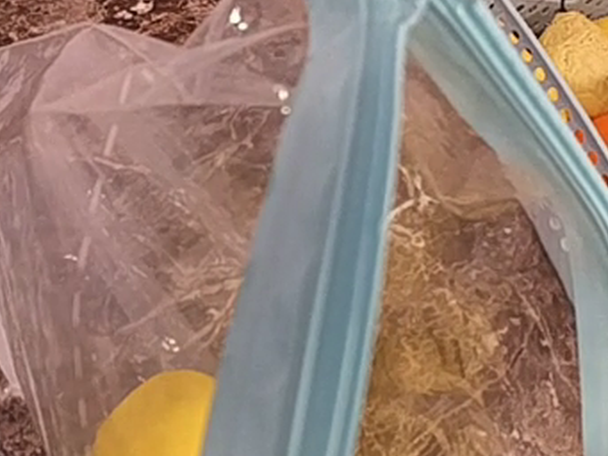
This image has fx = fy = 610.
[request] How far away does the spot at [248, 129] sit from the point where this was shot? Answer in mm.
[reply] The spot at [248, 129] sits about 304 millimetres away.
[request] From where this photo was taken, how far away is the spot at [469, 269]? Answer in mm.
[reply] I'd say 335 millimetres.
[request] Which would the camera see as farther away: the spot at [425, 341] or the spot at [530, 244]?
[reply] The spot at [530, 244] is the more distant one.
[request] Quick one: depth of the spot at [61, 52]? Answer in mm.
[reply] Somewhere near 318 millimetres.
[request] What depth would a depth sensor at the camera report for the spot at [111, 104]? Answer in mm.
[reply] 306 millimetres from the camera.
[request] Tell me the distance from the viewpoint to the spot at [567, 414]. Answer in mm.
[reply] Looks like 310 millimetres.
